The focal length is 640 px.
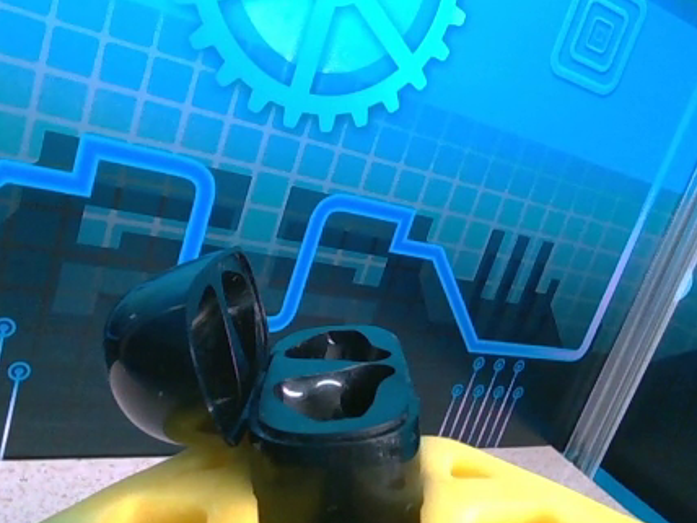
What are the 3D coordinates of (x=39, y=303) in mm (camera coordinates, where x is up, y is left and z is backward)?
(-35, 256, -519)

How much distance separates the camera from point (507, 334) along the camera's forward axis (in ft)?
2.66

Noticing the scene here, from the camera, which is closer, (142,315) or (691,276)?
(142,315)

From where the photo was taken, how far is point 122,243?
53.4 cm

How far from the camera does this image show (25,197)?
0.48m

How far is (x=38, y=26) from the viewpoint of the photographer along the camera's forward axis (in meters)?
0.45

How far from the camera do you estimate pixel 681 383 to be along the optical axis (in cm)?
87.0

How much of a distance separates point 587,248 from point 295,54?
0.48 m

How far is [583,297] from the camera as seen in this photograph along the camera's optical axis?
0.86 metres

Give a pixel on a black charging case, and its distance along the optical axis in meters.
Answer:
(337, 502), 0.067 meters

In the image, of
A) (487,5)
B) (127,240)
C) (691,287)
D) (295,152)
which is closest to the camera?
(127,240)

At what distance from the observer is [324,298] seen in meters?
0.66

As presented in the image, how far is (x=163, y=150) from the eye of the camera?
1.715 feet

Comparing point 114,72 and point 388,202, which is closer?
point 114,72

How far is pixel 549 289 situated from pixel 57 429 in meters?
0.59

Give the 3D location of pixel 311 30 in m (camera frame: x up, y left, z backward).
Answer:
(0.202, 0.032, -0.545)

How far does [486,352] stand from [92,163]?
0.52 m

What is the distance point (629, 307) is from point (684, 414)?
0.16 metres
